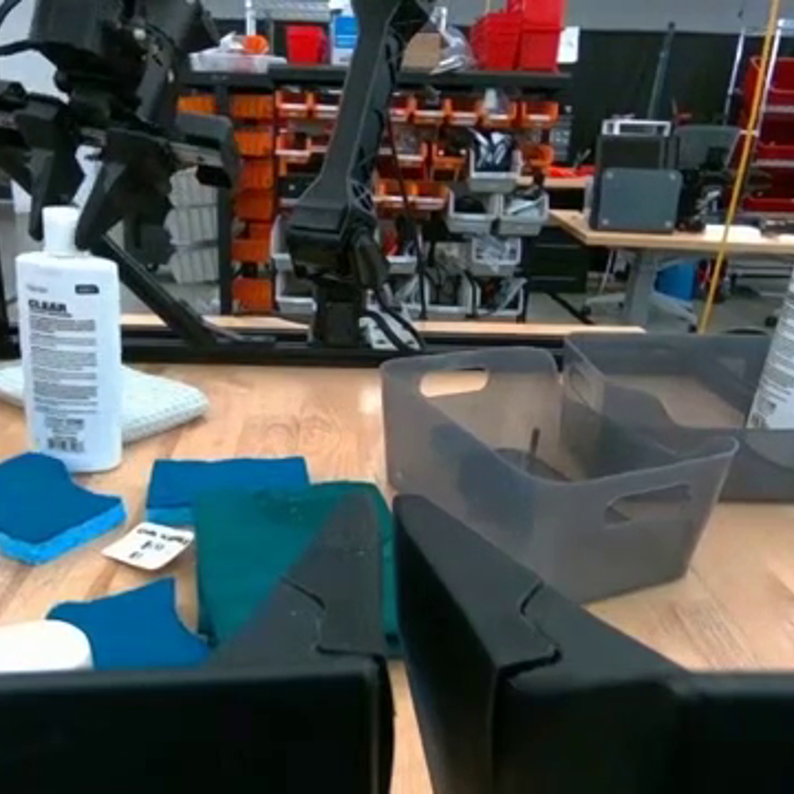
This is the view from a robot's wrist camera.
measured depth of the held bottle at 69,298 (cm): 44
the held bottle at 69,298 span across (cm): 6
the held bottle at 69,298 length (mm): 174
